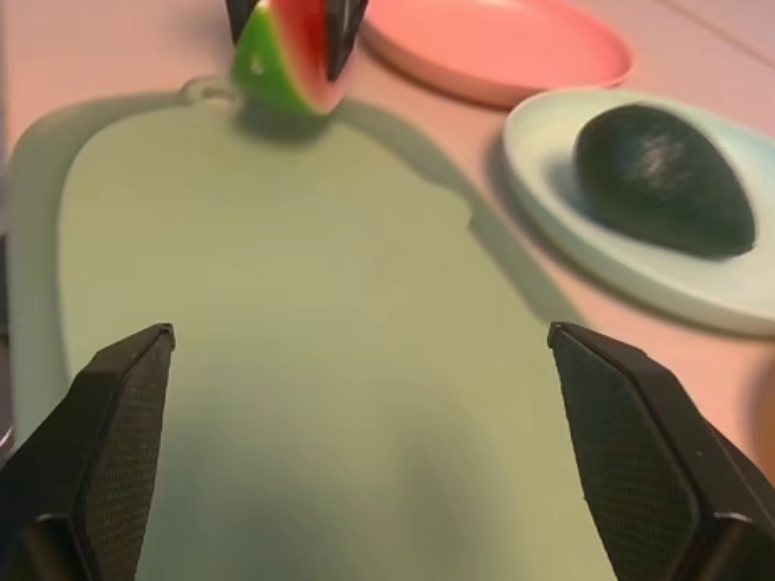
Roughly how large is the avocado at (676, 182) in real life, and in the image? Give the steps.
True size ≈ 8.0 cm
Edge pixels: (575, 149), (749, 207)
Size in the image = sqrt((749 - 575)^2 + (207 - 149)^2) = 183 px
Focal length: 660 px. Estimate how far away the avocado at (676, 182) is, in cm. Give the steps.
Distance from the camera = focal length * true size / size in the image = 660 * 8.0 / 183 = 28.9 cm
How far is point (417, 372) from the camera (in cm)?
24.7
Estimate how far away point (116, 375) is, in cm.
10.3
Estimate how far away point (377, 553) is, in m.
0.195
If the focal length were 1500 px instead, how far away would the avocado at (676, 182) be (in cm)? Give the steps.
Distance from the camera = focal length * true size / size in the image = 1500 * 8.0 / 183 = 65.6 cm
